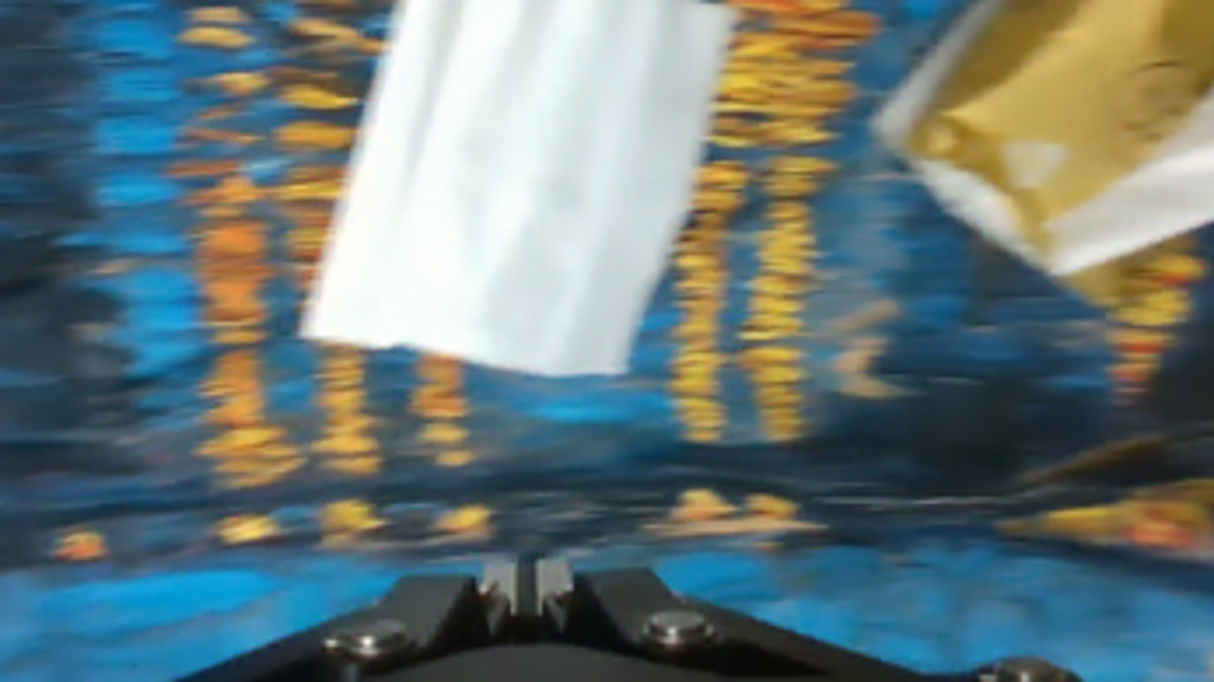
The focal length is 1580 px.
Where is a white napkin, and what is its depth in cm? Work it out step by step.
Pixel: (533, 131)
Edge pixels: (359, 133), (685, 214)
Size in pixels = sqrt((685 - 359)^2 + (214 - 133)^2) = 336 px
Real size ≈ 11.0 cm
Distance = focal length * real size / size in pixels = 1580 * 11.0 / 336 = 51.7 cm
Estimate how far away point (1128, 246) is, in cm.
45.6
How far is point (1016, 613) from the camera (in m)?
0.592
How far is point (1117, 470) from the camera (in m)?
0.577
